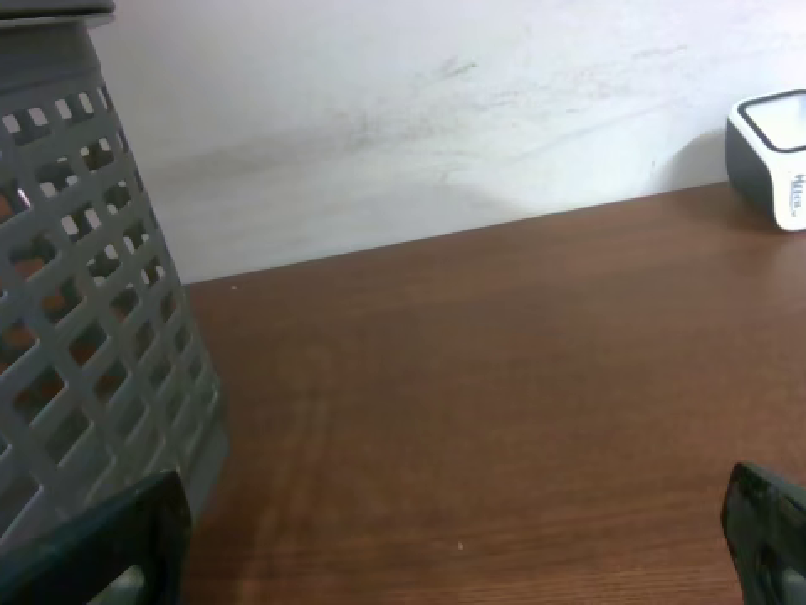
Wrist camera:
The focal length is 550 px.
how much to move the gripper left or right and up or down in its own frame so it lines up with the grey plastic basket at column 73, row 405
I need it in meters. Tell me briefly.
The gripper should go 0.168 m left and 0.070 m down.
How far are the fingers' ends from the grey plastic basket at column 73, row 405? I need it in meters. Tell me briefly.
It's 0.218 m.
